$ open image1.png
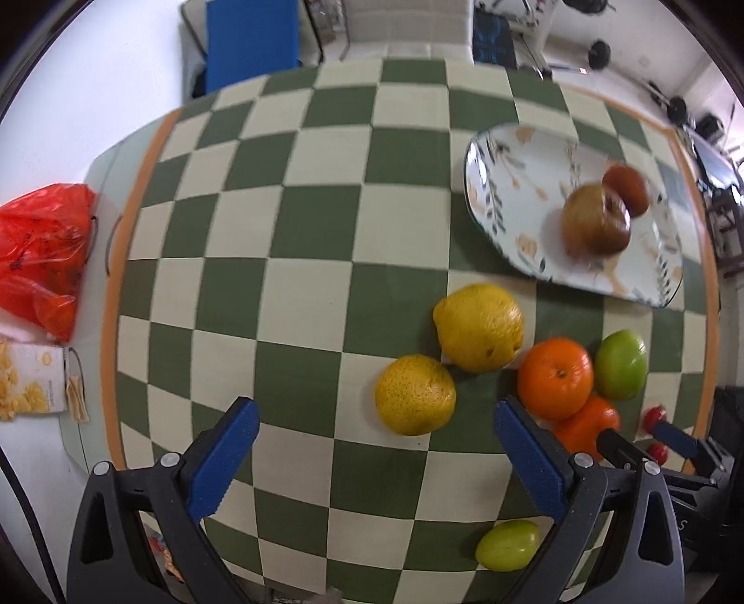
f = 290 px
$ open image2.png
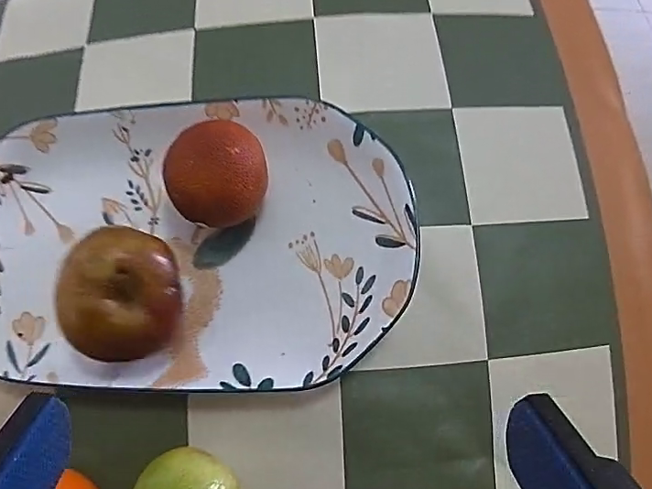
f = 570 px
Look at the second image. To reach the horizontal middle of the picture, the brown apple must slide right.
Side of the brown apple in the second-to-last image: right.
